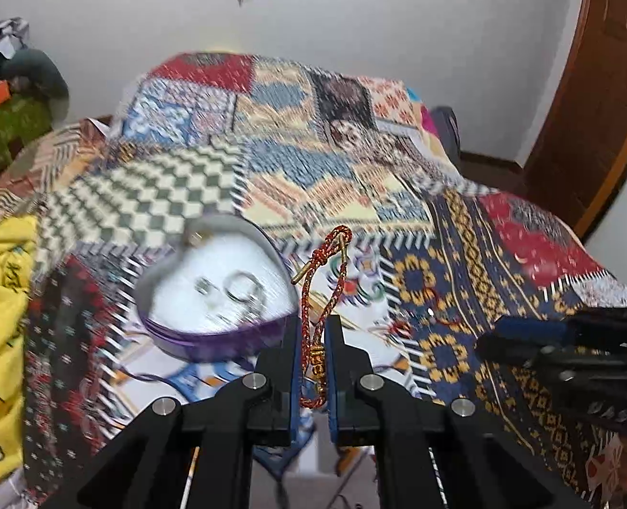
The surface at (306,84) is at a depth of 0.608 metres.
Seen from the camera, the surface at (556,223) lies at a depth of 0.294 metres.
The distance from the camera to the surface at (126,187) is 0.234 metres.
The surface at (306,84) and the surface at (556,223) are 0.585 metres apart.
